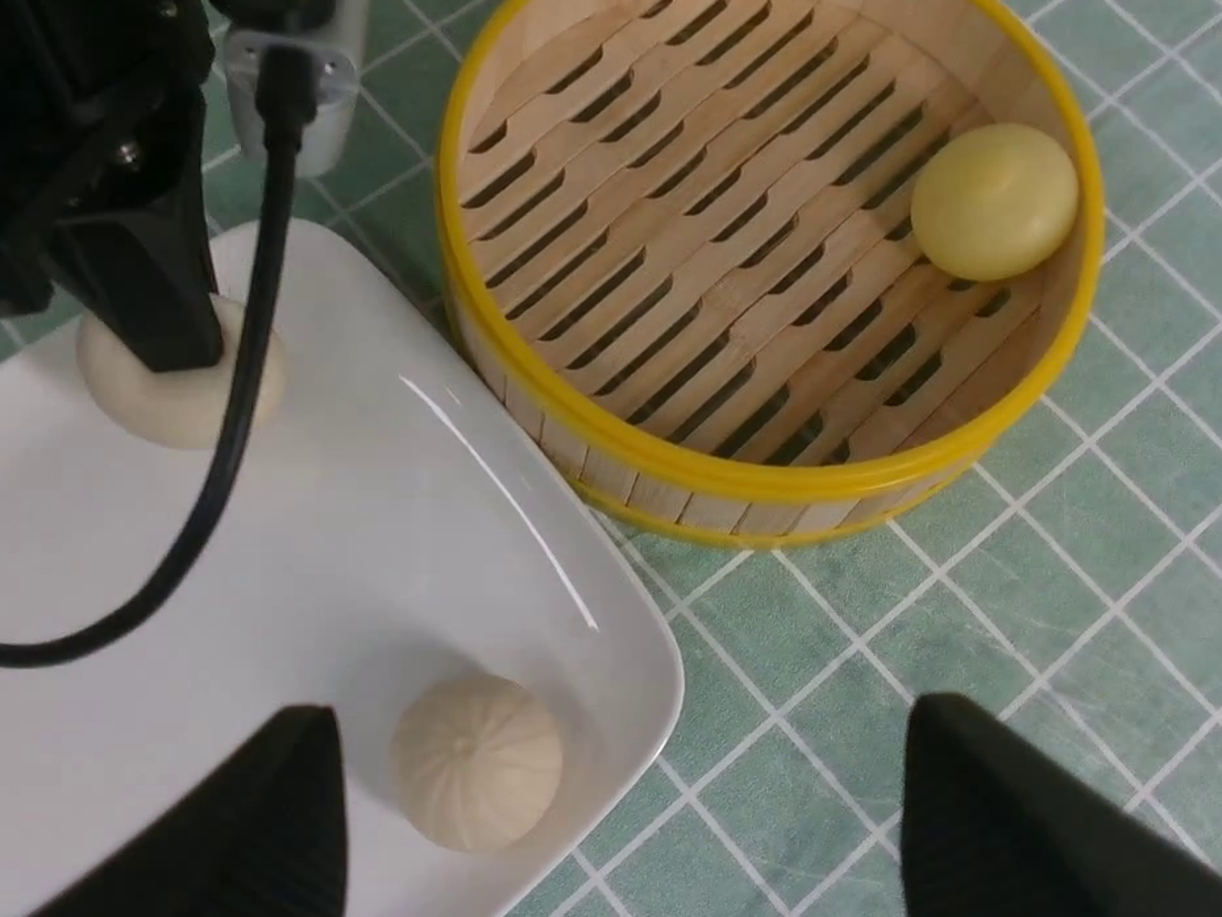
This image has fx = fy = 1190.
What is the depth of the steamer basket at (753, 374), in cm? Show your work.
Real size: about 21.2 cm
Opposite edges: (447, 264), (1097, 264)
Size in pixels = 1097 - 447 = 650 px
Distance from the camera = focal length * real size / size in pixels = 1190 * 21.2 / 650 = 38.8 cm
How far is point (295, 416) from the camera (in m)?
0.425
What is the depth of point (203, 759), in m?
0.385
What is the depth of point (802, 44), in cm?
46.6
